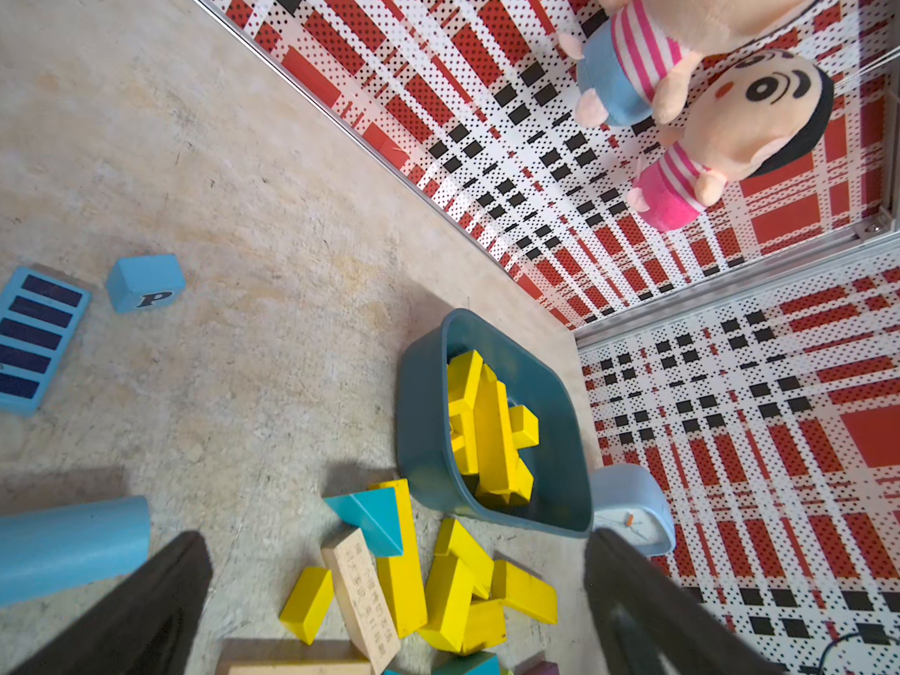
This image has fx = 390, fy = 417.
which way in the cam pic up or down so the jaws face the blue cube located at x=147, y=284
up
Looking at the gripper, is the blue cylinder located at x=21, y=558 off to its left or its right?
left
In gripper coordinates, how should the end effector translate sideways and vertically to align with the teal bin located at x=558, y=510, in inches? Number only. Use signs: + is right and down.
(7.0, 10.4)
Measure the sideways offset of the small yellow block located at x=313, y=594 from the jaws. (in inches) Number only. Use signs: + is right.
-1.7
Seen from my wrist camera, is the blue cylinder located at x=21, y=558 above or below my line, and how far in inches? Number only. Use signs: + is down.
1.7
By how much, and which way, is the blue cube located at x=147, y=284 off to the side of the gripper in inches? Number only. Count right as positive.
-5.0
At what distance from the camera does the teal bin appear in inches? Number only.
16.6
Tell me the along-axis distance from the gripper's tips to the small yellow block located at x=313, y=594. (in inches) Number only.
2.6
